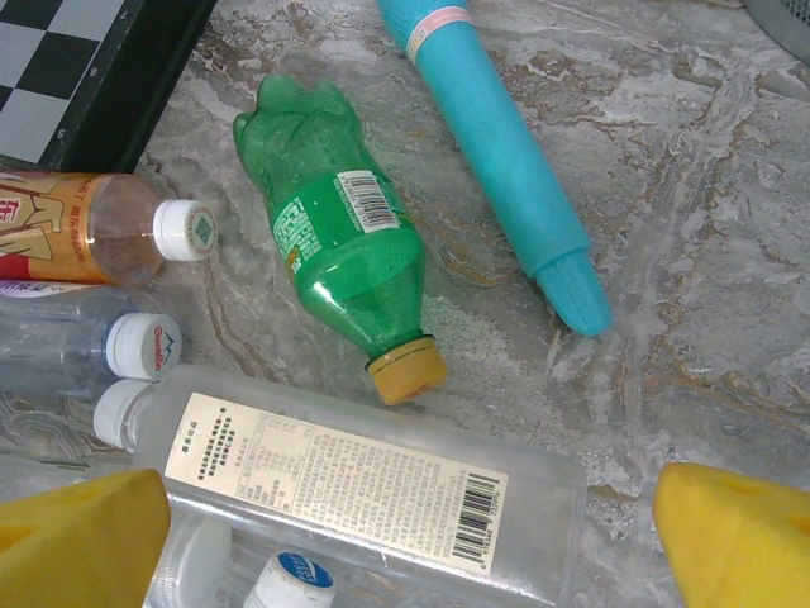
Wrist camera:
Operator: I'd like to know which is nearer the camera: the yellow cap near (x=409, y=370) or the small plastic bottle near (x=71, y=227). Answer in a sentence.
Robot: The yellow cap sits closer.
Operator: What's the actual width across the green Sprite bottle near (x=349, y=246)? No need to be exact. Answer in a sentence.
Robot: I'd put it at 2 in.
Operator: Give me the width of the yellow cap near (x=409, y=370), please. No need to be exact. Tell me briefly.
Robot: Probably around 1 in.
